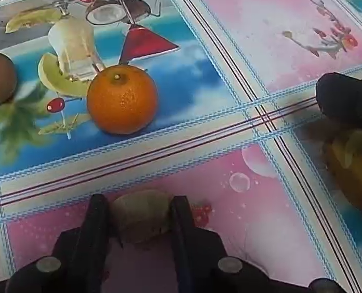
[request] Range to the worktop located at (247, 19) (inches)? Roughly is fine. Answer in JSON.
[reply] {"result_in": 8}
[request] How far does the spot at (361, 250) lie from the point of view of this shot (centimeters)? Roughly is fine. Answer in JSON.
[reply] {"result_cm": 13}
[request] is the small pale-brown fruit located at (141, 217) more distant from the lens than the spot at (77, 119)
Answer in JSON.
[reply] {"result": false}
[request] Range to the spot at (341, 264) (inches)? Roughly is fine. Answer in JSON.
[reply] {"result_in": 5}
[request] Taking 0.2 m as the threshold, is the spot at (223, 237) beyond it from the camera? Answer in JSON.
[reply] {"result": false}
